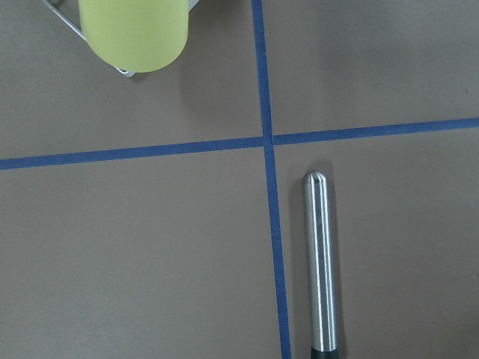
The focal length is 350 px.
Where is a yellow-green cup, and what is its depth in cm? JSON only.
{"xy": [138, 35], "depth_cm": 23.4}
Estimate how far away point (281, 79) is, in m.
0.342
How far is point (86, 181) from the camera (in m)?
0.340
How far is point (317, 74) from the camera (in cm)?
34.3
